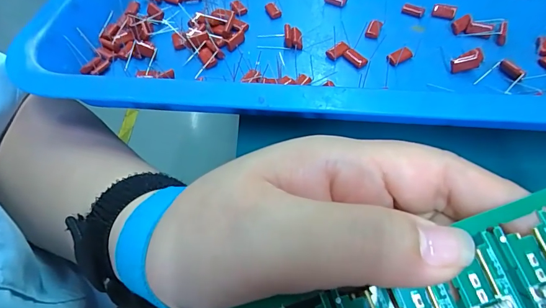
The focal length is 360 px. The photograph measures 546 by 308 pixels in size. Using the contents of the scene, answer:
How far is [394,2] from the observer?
0.895 ft

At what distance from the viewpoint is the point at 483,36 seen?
9.61 inches

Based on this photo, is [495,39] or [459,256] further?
[495,39]

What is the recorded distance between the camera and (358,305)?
0.105m

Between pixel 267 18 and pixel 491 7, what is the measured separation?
0.574 ft

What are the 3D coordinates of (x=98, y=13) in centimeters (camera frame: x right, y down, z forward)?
(-12.7, -10.2, 26.0)

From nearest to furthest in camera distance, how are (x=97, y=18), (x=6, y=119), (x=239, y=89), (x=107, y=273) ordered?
(x=107, y=273) < (x=239, y=89) < (x=6, y=119) < (x=97, y=18)

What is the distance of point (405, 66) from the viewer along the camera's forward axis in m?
0.237

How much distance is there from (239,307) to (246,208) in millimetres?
31

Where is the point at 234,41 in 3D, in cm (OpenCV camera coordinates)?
(-2.7, -7.9, 25.2)

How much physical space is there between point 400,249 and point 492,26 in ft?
0.722

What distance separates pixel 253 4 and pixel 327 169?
0.211 meters

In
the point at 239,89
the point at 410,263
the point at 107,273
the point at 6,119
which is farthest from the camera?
the point at 6,119

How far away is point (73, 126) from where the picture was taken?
0.749 feet

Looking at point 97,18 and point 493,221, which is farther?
point 97,18

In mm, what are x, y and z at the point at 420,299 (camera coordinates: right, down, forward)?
(42, 42, 103)

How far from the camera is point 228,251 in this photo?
3.86 inches

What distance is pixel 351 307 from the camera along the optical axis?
10.6 centimetres

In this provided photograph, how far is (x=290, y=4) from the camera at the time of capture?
0.938 ft

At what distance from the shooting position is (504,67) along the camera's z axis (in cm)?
22.4

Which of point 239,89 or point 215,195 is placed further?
point 239,89

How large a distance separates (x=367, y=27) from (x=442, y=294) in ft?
0.653

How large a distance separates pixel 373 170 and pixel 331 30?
176 mm
